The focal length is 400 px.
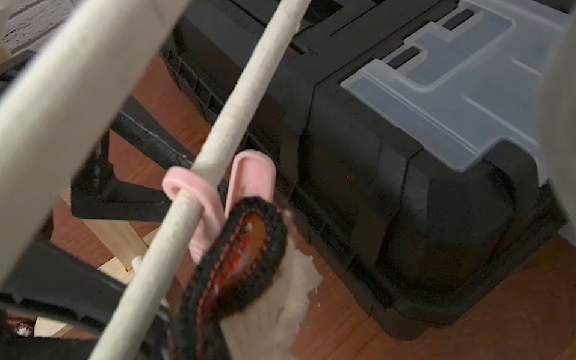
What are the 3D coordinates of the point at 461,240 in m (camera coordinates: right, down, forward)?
(0.080, 0.025, 0.228)

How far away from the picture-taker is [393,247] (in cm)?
25.9

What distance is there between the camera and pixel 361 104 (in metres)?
0.250

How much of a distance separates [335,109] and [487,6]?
0.124 metres

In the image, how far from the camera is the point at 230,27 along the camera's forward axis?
301 millimetres

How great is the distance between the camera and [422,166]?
0.228 m

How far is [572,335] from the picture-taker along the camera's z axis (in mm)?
364

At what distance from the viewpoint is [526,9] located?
0.926 feet

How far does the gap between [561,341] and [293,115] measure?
0.824 feet

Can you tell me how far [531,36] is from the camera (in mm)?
270

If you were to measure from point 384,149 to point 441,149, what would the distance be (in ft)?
0.088

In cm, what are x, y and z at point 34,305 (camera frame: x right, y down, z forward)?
(-7.9, 3.7, 11.8)

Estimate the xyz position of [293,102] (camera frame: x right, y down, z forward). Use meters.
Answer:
(0.002, -0.048, 0.268)

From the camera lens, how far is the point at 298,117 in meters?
0.265

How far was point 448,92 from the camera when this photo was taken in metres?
0.250
